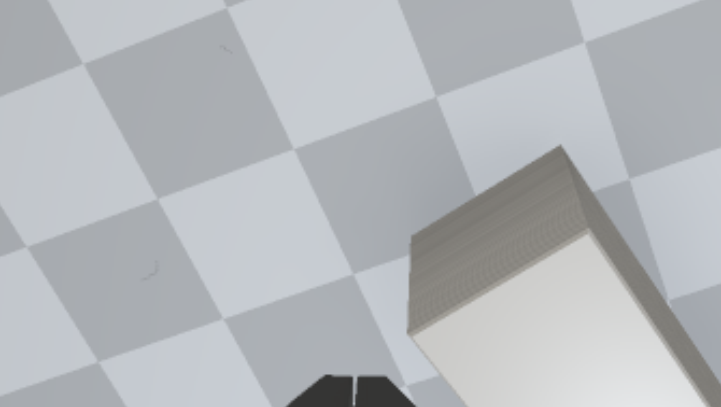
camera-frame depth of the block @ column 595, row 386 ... 0.229 m
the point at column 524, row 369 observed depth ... 0.229 m
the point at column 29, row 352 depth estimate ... 0.298 m
